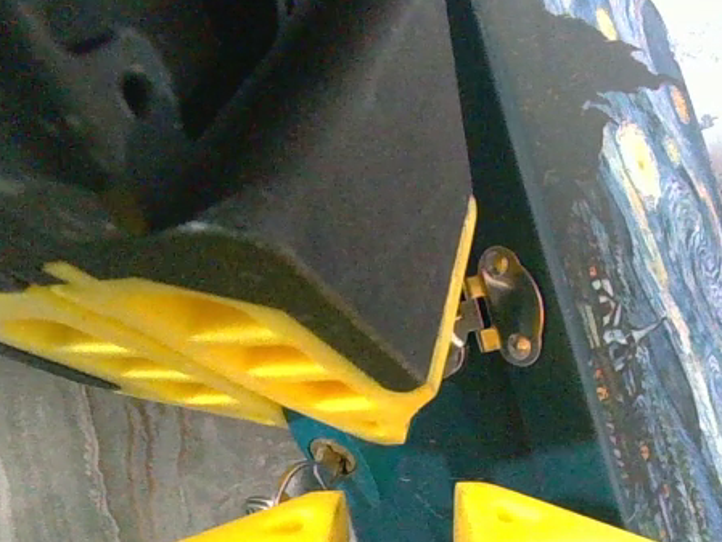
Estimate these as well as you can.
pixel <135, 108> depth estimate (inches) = 1.6
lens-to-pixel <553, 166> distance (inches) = 4.9
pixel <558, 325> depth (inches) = 4.4
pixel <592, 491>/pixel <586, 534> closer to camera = pixel <586, 534>
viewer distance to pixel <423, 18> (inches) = 2.9
